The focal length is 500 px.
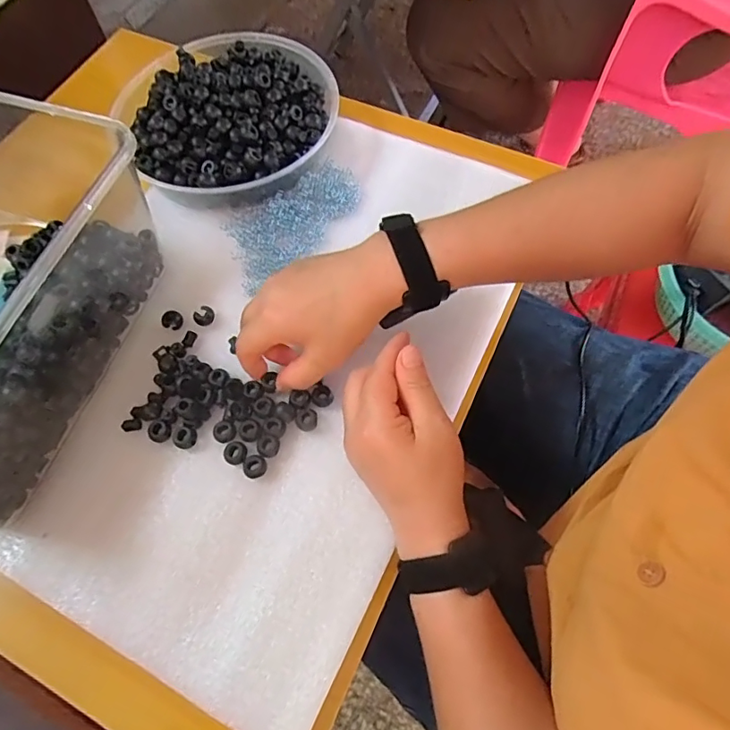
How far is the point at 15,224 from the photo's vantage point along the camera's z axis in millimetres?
484

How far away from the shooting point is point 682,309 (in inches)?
22.59

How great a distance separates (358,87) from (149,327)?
1101 mm

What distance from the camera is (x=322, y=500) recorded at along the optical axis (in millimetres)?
383

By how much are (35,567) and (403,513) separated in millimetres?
275

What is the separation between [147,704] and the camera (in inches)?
13.31

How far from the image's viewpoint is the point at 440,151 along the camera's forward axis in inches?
20.31

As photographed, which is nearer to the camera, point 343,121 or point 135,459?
point 135,459

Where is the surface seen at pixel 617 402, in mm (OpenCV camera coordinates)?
(229, 34, 456)

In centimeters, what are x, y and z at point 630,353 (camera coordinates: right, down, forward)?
(25.7, -1.1, 48.8)

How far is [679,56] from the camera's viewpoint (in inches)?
27.52

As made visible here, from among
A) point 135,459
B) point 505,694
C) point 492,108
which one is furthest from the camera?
point 492,108

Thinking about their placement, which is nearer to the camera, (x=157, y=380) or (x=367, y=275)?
(x=367, y=275)

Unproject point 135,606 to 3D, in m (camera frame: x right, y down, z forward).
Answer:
(-0.161, 0.170, 0.354)

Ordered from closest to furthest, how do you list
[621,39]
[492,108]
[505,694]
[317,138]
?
[505,694] → [317,138] → [621,39] → [492,108]

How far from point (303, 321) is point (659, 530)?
24.5cm

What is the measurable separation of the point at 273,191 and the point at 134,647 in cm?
39.8

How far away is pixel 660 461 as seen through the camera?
0.278 metres

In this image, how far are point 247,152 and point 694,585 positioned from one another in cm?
46.5

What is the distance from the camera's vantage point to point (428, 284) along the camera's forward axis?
35.5 centimetres

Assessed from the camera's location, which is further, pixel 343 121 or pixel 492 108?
pixel 492 108

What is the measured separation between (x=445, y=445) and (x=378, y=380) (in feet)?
0.203

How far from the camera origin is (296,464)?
39.5 cm
